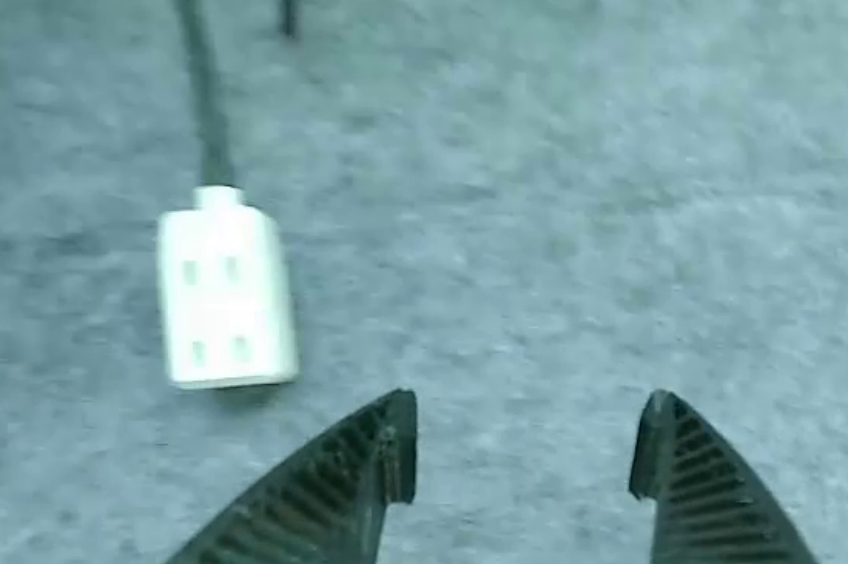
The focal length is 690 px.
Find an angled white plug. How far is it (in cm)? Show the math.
Pixel: (227, 312)
Opposite edges: (214, 187), (235, 385)
Apparent size = sqrt((235 - 214)^2 + (385 - 187)^2) = 199 px
Real size ≈ 5.9 cm
Distance = focal length * real size / apparent size = 690 * 5.9 / 199 = 20.5 cm
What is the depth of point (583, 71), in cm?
20.5
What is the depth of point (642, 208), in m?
0.205
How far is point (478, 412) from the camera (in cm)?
20.7
